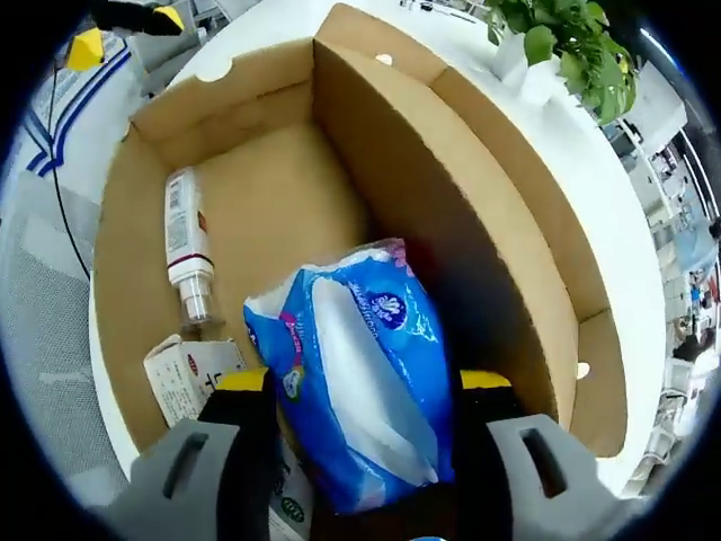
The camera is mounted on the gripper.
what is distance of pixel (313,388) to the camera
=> 0.082 metres
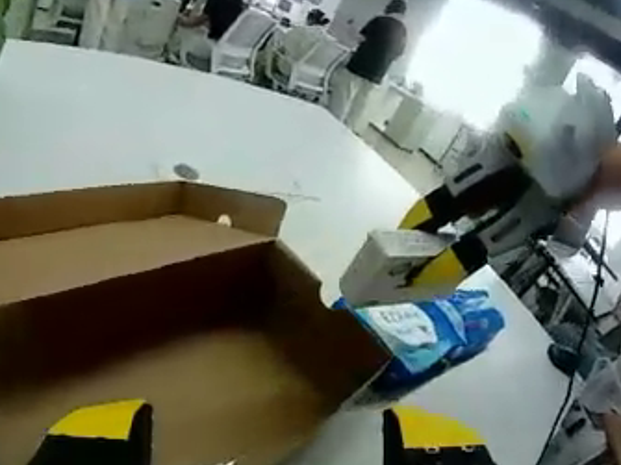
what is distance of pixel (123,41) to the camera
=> 2.301 metres
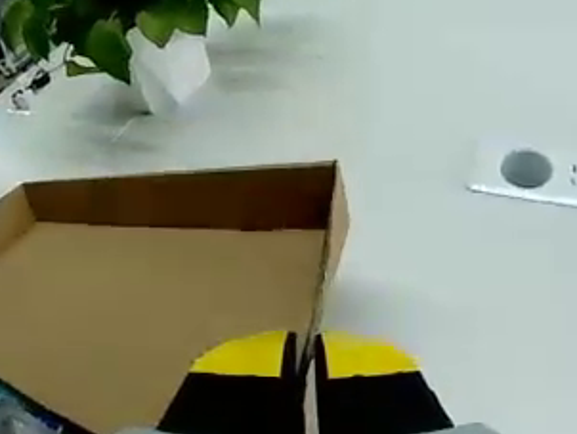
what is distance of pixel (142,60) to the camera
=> 0.455 metres
